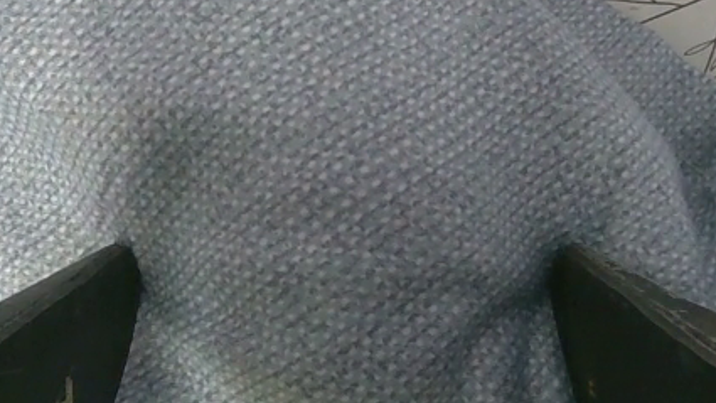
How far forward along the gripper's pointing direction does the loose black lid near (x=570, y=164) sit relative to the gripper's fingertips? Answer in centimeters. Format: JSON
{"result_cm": null}
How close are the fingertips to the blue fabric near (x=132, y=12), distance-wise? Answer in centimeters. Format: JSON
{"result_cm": 6.5}
